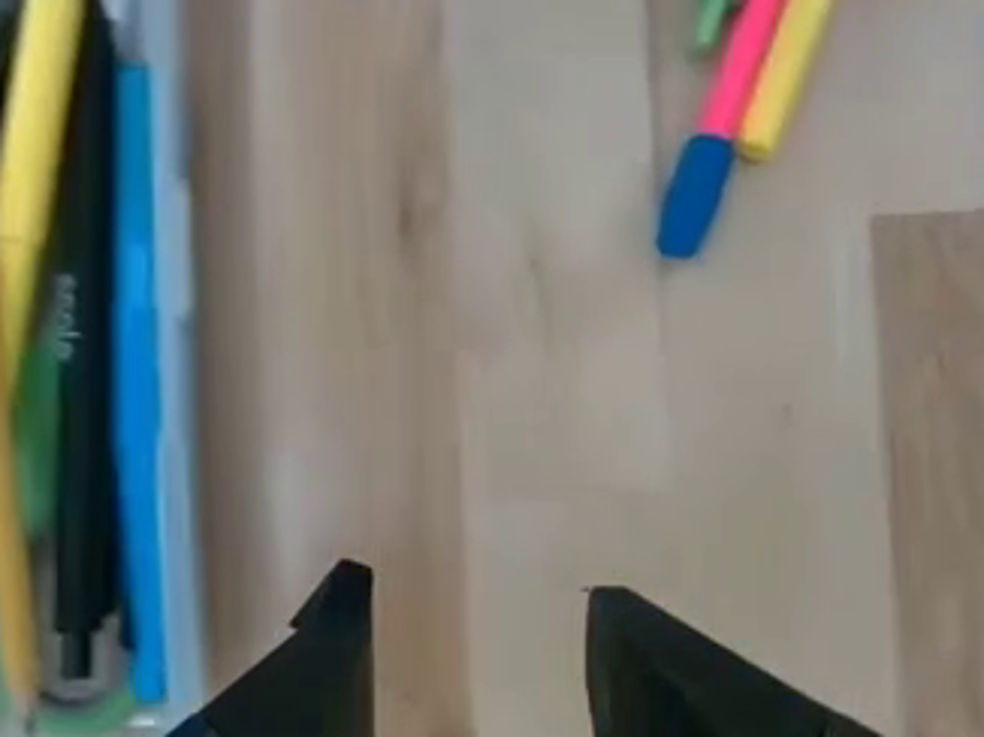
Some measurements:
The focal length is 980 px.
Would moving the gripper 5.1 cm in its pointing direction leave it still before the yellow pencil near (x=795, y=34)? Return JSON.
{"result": true}
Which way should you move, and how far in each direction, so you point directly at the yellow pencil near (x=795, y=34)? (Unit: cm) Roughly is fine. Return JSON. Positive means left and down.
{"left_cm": -7, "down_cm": -7}
